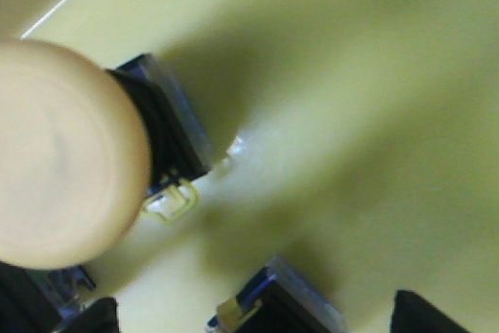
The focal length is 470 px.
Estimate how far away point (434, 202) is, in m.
0.15
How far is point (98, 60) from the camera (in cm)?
14.8
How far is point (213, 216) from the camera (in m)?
0.15
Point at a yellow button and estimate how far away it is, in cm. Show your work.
Location: (51, 151)
Endpoints: (50, 44), (50, 268)
Size in pixels = 268 - 44 = 224 px
Real size ≈ 3.7 cm
Depth = focal length × real size / size in pixels = 470 × 3.7 / 224 = 7.8 cm
